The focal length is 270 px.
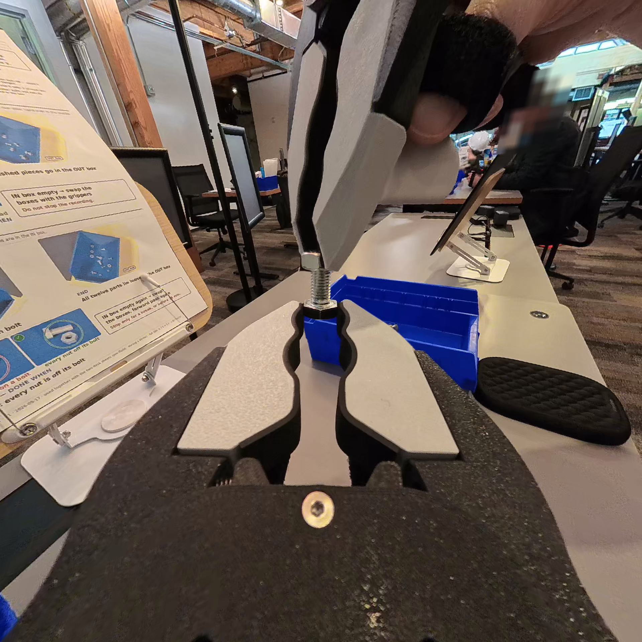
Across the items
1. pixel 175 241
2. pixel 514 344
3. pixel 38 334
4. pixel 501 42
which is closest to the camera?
pixel 501 42

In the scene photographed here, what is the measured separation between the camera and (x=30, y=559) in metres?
0.282

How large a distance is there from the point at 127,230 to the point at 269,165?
2.272 meters

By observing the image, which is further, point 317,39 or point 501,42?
point 317,39

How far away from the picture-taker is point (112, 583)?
40 millimetres

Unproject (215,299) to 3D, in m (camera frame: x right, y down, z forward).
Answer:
(-0.969, -0.194, 2.466)

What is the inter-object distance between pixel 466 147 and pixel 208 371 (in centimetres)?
295.3

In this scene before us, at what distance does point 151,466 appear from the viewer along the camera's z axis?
0.059 metres

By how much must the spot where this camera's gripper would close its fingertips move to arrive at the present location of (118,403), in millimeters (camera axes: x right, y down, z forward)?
(-339, 147, 306)

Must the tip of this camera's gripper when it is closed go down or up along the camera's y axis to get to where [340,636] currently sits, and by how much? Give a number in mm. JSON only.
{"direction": "down", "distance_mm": 51}

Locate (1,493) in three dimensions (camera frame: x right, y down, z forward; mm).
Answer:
(-409, 220, 345)

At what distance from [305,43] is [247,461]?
6.70 inches

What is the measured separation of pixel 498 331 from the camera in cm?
57.1

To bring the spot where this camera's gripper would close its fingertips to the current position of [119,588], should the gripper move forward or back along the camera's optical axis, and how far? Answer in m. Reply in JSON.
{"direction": "back", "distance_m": 0.104}

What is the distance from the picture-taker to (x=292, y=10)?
445.3 cm

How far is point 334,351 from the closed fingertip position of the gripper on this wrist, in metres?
0.353

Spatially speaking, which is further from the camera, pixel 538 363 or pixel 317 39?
pixel 538 363

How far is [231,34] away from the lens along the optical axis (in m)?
4.100

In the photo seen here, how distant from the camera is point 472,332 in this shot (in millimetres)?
490

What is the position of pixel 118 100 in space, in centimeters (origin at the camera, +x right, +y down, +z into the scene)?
(-169.3, -184.4, 225.6)

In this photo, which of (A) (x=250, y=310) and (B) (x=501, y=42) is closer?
(B) (x=501, y=42)

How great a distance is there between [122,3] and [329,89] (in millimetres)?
4376

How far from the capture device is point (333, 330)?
459 millimetres

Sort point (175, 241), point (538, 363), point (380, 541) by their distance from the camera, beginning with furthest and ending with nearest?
point (538, 363), point (175, 241), point (380, 541)

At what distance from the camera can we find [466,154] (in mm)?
2081

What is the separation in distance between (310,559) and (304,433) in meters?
0.370

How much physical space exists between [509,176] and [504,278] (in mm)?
1340
